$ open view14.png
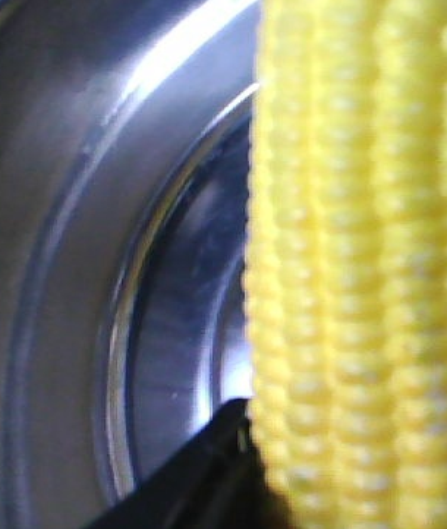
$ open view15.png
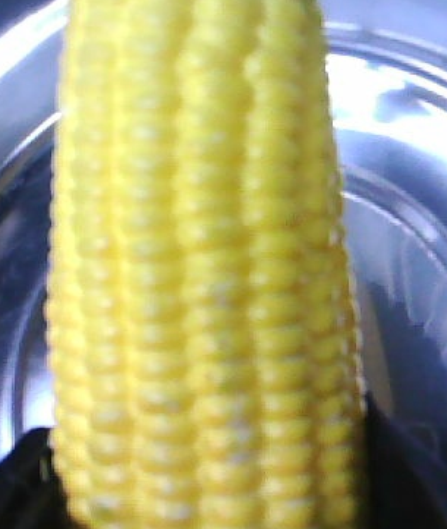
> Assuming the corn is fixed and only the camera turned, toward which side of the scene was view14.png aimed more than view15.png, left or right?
left
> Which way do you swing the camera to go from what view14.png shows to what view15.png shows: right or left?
right
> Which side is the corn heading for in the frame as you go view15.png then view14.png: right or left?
right
